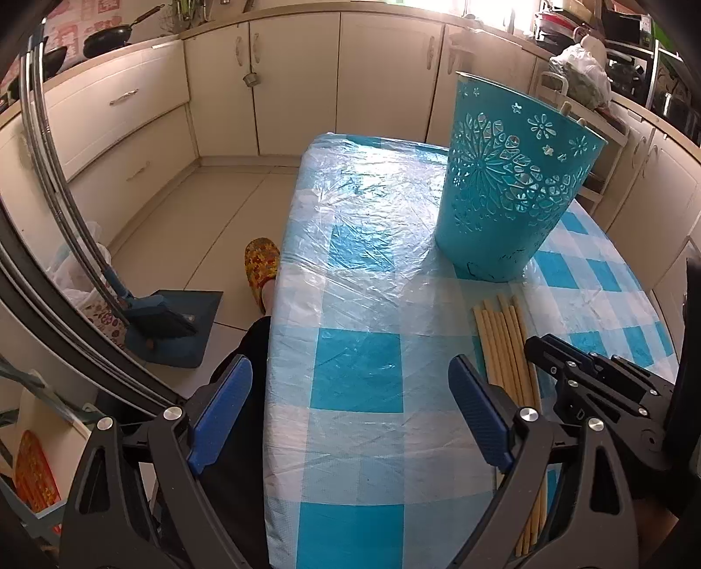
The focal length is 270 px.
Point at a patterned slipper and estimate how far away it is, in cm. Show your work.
Pixel: (261, 258)
Endpoints: (254, 298), (265, 237)
Size in pixels = √((265 − 254)² + (298 − 237)²) = 62 px
Actual size ≈ 15.9 cm
Depth = focal length × actual size ÷ size in pixels = 270 × 15.9 ÷ 62 = 69.2 cm
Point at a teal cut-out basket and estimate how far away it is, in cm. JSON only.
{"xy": [519, 159], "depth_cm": 13.0}
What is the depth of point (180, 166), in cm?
104.0
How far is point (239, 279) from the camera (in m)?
0.749
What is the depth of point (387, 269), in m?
0.219
